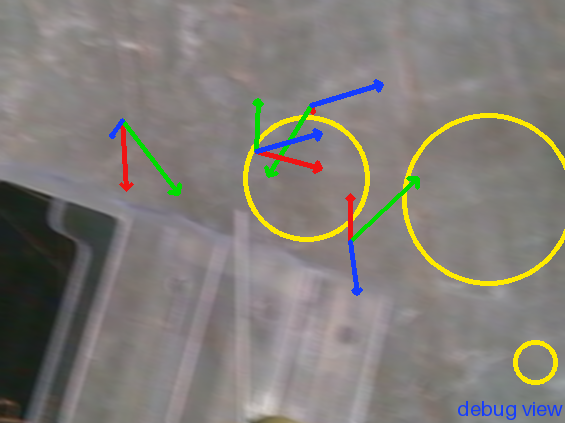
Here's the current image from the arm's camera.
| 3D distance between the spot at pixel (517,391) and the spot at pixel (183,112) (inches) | 6.7 |
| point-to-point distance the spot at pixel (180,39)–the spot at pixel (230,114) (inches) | 1.8 |
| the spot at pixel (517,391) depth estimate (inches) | 9.4 |
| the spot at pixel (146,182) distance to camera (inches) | 11.6 |
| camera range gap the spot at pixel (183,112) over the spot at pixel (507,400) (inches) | 2.3 |
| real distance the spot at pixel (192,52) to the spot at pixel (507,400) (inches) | 7.4 |
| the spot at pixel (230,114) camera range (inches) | 11.5 |
